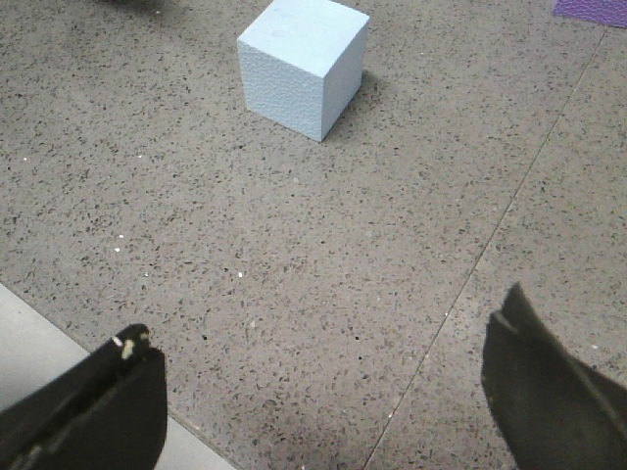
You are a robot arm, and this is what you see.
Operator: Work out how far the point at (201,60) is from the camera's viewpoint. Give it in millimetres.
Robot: I'd say 354 millimetres.
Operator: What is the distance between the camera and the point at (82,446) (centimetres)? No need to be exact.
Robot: About 8 centimetres.
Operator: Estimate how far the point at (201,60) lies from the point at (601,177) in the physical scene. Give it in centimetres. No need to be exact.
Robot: 28 centimetres
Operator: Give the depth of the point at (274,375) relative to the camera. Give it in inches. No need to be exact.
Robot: The depth is 10 inches.
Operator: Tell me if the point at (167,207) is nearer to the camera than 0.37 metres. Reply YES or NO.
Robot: YES
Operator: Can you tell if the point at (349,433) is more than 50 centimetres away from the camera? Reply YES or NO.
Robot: NO
